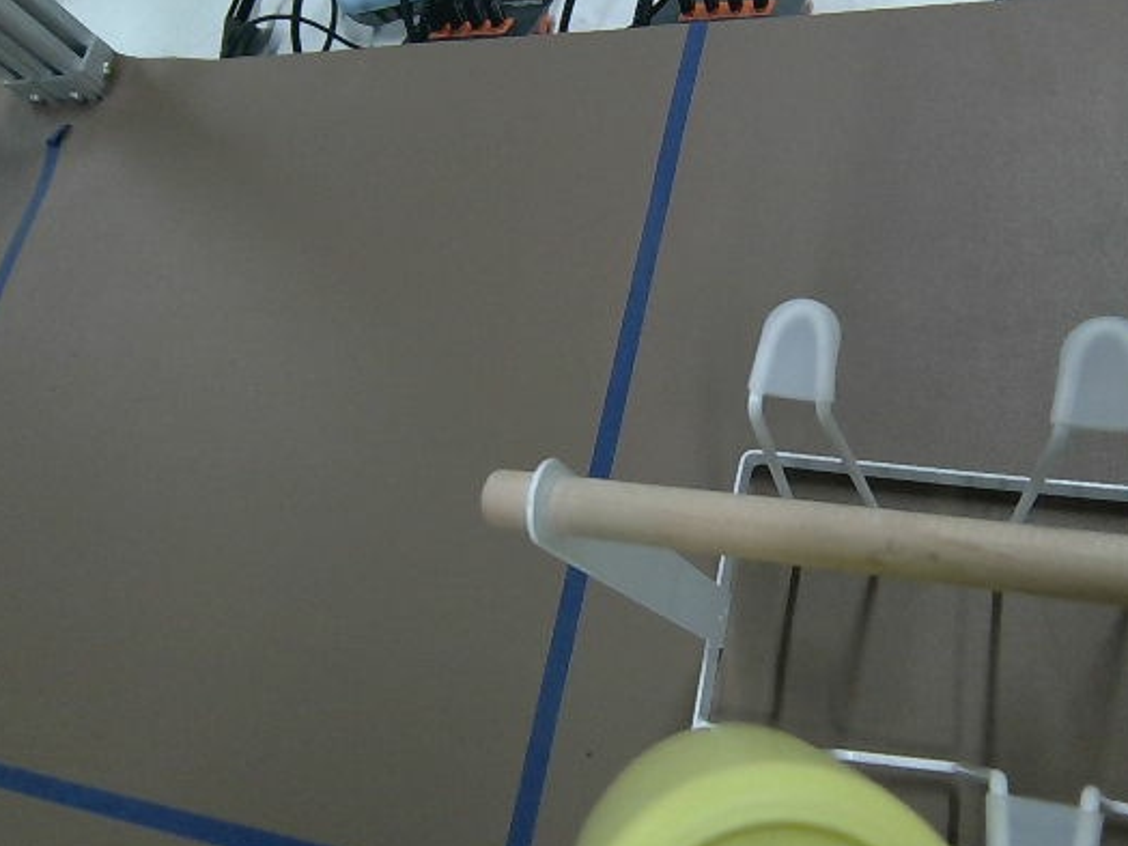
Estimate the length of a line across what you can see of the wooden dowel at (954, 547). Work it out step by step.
True size ≈ 1.3 cm
Opposite edges: (951, 585), (958, 516)
Apparent size = √((958 - 951)² + (585 - 516)²) = 69 px
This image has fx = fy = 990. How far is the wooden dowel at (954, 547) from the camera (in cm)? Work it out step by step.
Distance = focal length · true size / apparent size = 990 · 1.3 / 69 = 18.7 cm
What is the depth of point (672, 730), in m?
0.366
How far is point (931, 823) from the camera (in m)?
0.329
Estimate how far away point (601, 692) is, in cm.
38.1
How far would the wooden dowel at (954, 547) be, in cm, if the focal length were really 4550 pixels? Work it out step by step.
Distance = focal length · true size / apparent size = 4550 · 1.3 / 69 = 85.7 cm
